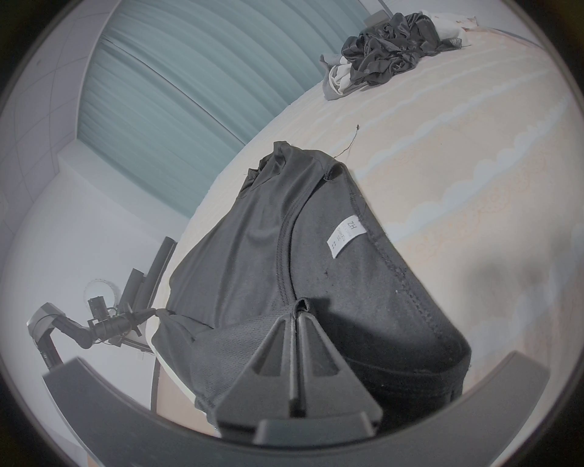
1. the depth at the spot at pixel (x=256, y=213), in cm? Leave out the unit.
23.4
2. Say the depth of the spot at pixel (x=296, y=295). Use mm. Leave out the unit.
119
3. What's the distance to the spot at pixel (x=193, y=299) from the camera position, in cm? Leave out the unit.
24.4
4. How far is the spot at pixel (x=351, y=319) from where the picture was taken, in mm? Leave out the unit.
82
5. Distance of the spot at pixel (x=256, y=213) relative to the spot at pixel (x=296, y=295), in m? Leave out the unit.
0.150
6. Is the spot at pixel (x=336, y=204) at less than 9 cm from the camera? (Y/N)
N.
